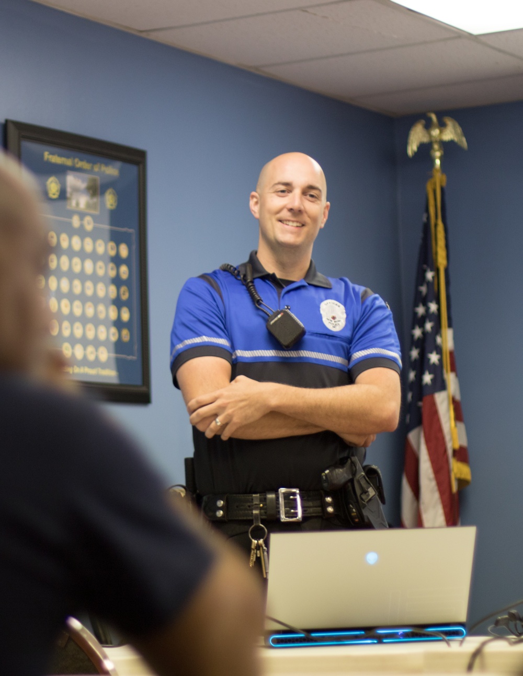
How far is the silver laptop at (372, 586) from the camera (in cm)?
271.6
